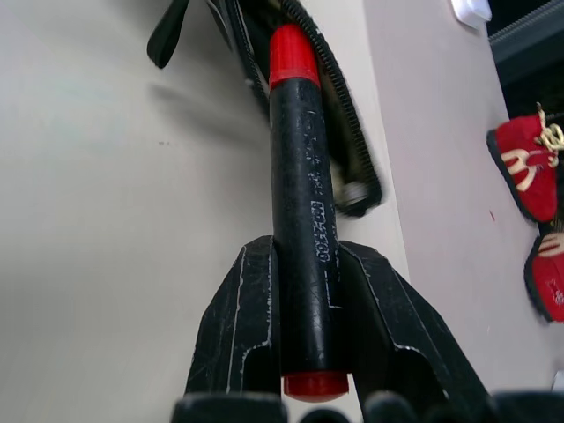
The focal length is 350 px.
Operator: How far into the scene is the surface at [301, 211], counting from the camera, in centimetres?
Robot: about 9.2 centimetres
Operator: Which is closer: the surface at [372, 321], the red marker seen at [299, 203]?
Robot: the surface at [372, 321]
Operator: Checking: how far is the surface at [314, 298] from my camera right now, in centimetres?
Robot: about 8.1 centimetres
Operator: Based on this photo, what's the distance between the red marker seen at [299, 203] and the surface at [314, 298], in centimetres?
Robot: about 2.6 centimetres
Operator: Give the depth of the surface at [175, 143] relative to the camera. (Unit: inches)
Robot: about 8.2 inches
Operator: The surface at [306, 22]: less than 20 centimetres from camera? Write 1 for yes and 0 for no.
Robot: 1
